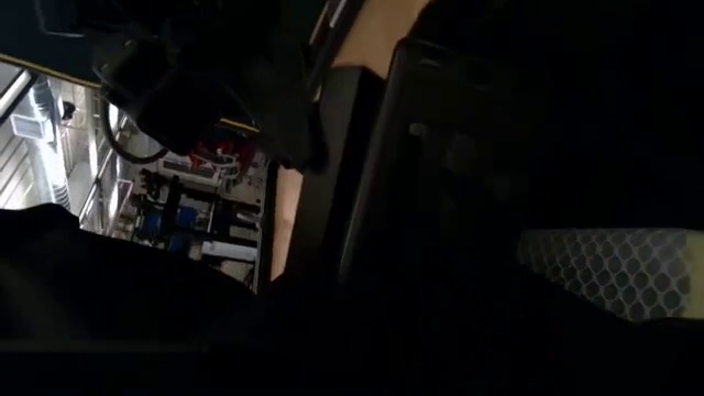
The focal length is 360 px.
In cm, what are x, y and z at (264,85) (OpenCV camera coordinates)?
(-4.7, -6.1, 18.6)

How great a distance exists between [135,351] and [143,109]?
0.704 feet

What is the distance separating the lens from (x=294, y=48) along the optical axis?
187mm

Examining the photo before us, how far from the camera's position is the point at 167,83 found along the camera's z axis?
0.215 meters

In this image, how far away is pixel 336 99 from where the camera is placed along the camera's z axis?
17.4 cm

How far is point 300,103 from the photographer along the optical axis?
18.4 cm

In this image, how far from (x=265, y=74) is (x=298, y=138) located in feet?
0.130

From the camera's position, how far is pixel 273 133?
18.4 cm

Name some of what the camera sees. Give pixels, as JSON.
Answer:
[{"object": "mesh pocket", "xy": [611, 270]}]

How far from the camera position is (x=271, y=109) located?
0.185 meters

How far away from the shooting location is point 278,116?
0.604ft

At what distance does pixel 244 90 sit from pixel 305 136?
41mm

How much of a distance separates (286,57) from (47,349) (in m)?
0.176

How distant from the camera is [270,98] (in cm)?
18.5

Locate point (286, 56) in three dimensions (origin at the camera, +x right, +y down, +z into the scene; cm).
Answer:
(-3.6, -7.6, 18.7)
